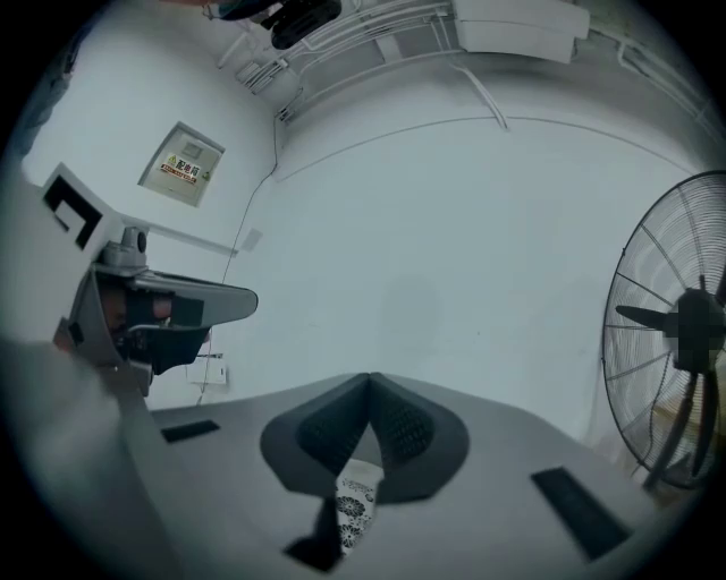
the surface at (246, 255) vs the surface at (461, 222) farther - the surface at (246, 255)
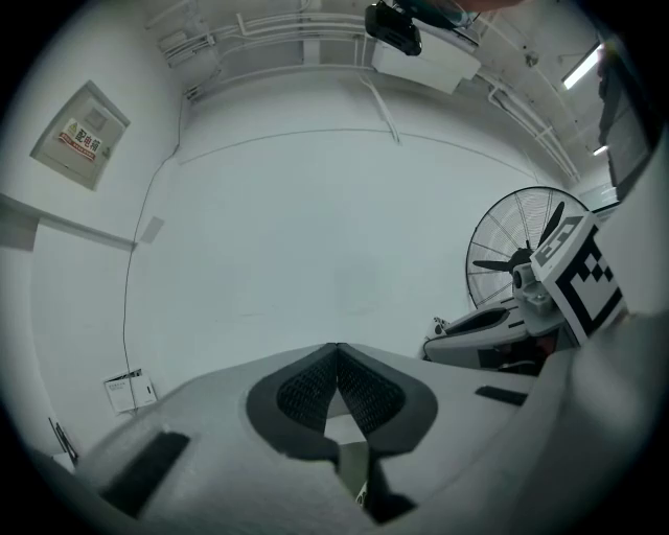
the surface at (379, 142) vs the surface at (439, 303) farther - the surface at (379, 142)
